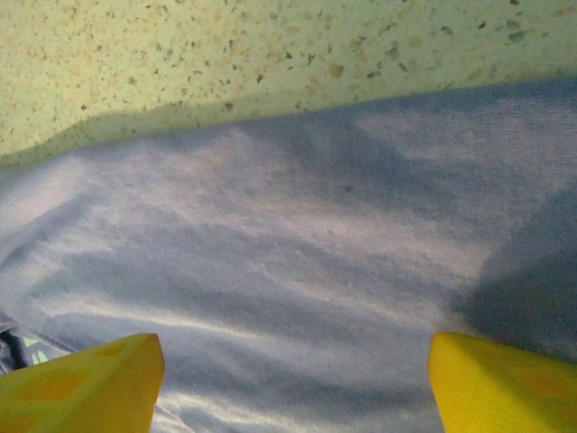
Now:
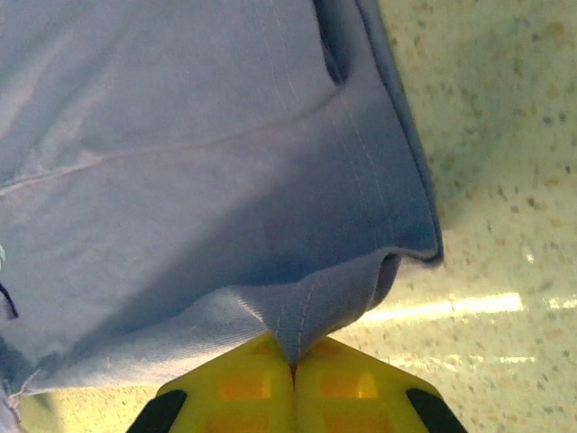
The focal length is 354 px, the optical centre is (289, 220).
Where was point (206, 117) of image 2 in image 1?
out of view
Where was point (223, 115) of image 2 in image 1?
out of view
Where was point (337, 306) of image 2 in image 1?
moved
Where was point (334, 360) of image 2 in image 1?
on the gripper
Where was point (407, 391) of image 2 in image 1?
on the gripper
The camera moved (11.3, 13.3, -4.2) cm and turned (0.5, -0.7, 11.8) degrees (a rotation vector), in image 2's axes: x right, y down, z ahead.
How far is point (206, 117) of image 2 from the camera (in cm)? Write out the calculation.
Match in image 1: out of view, so can't triangulate
Depth by eye ≈ 15.0 cm
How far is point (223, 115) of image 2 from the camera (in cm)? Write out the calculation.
Match in image 1: out of view, so can't triangulate
Depth by eye ≈ 14.5 cm
